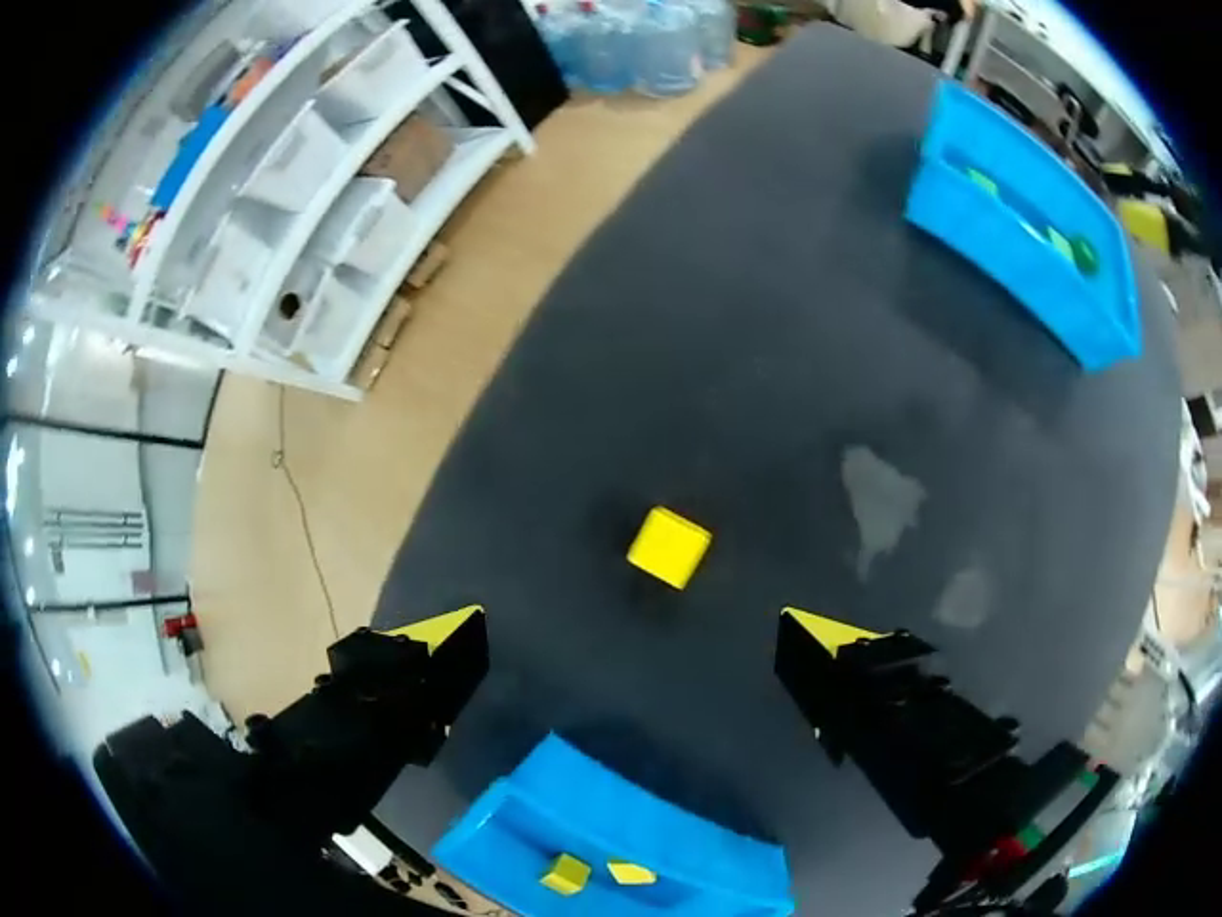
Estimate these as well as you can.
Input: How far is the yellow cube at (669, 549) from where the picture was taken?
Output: 21.3 centimeters, roughly.
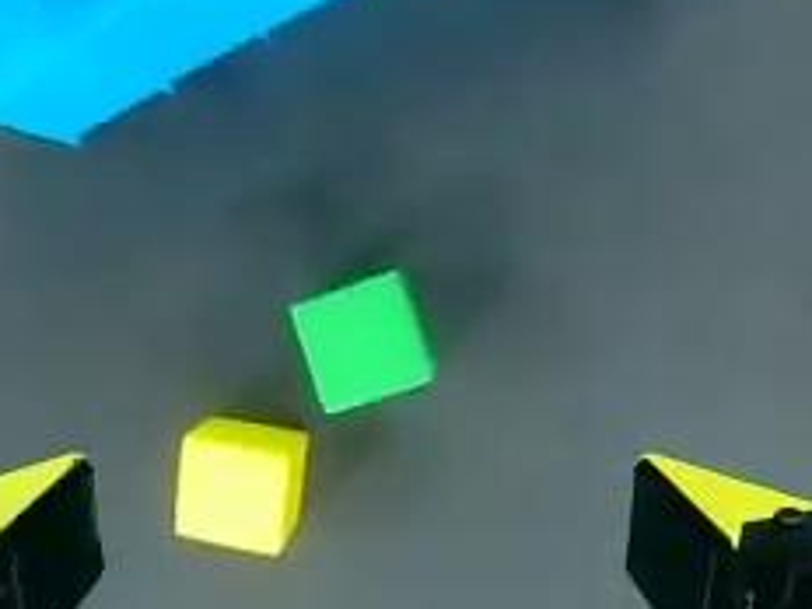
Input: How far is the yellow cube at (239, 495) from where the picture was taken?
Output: 18.3 centimeters, roughly.
